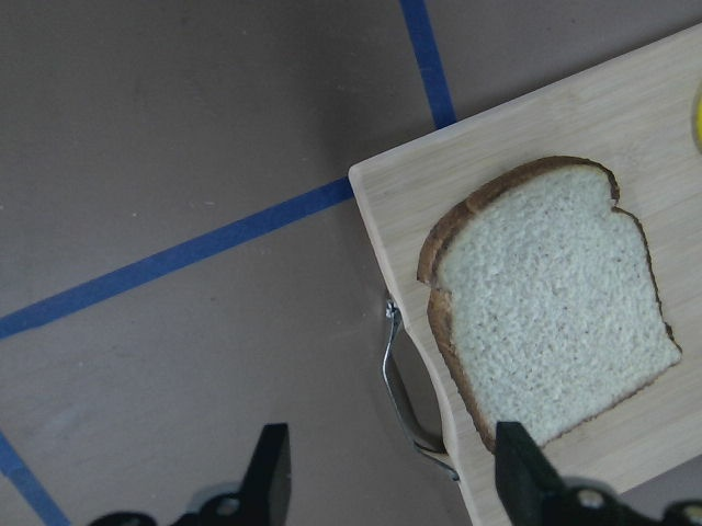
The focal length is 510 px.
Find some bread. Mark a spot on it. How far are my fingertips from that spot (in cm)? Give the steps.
Where the fingertips would meet: pixel (390, 446), depth ≈ 16.0 cm
Bread: pixel (550, 329), depth ≈ 24.3 cm
Forward = object depth − fingertip depth = 24.3 − 16.0 = 8.3 cm
Right of the fingertips ≈ 8.2 cm
Down from the fingertips ≈ -2.6 cm
Total distance = √(forward² + right² + down²) = √(8.3² + 8.2² + (-2.6)²) = 12.0 cm
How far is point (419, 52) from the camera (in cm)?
21.1
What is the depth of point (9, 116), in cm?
18.8
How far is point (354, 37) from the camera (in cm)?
20.4
